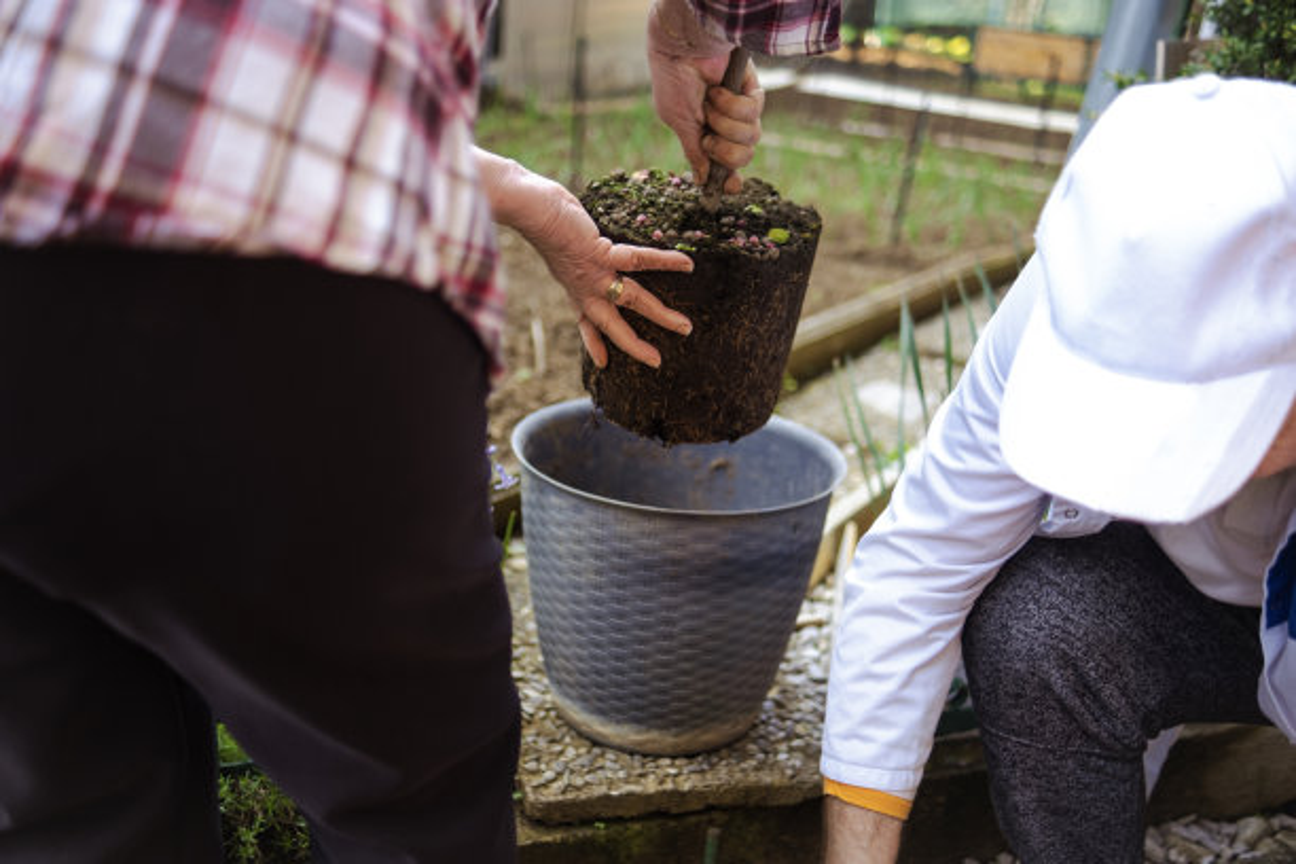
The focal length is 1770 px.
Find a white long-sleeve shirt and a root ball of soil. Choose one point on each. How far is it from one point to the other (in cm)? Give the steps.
White long-sleeve shirt: pixel (975, 545), depth ≈ 133.3 cm
Root ball of soil: pixel (710, 297), depth ≈ 141.7 cm
Difference across the image ≈ 27.5 cm
Depth difference = 141.7 − 133.3 = 8.4 cm
Distance = √(difference across the image² + depth difference²) = √(27.5² + 8.4²) = 28.8 cm
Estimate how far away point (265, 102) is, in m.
0.940
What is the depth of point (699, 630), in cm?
152.2
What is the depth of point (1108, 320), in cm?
114.1
